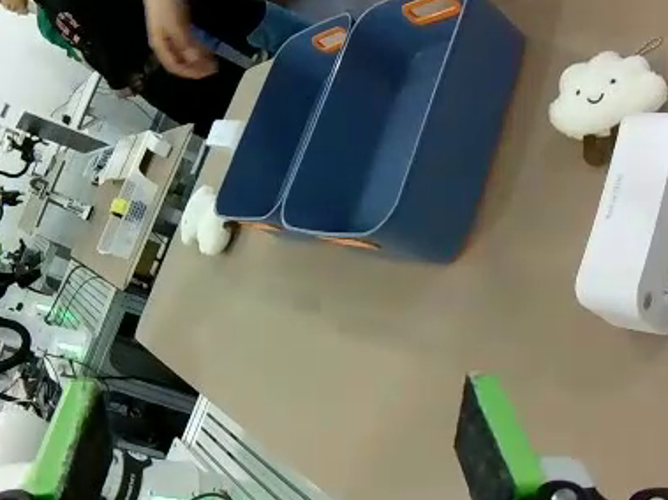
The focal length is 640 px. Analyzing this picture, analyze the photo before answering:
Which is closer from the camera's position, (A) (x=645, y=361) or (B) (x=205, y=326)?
(A) (x=645, y=361)

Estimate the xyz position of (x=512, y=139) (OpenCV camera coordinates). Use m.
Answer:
(0.166, -0.100, 0.570)

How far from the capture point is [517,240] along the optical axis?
0.52 meters

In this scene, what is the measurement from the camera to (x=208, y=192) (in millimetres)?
1165

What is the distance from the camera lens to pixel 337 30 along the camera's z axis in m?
0.80

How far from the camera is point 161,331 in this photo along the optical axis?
1.10 meters

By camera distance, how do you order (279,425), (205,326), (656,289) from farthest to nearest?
(205,326)
(279,425)
(656,289)

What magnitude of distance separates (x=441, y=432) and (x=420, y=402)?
0.131 feet

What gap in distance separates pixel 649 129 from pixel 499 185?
0.21 metres

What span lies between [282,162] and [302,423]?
0.39 metres

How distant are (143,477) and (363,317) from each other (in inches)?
23.83

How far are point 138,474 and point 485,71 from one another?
0.86 metres

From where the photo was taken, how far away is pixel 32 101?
15.305 feet

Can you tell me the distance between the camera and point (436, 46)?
0.71 m

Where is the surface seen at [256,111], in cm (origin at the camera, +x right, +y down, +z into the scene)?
(-10.7, -19.3, 87.2)

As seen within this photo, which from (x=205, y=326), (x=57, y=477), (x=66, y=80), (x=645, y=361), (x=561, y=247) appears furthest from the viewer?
(x=66, y=80)

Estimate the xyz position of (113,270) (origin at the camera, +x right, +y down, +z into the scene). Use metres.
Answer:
(-0.789, 0.078, 2.199)

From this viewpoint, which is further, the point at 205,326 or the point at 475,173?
the point at 205,326

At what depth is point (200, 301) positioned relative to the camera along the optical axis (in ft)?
3.30

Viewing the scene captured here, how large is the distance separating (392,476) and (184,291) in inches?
25.27

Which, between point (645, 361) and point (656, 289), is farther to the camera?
point (645, 361)

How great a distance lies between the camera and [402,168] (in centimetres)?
68.6

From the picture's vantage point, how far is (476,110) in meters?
0.55
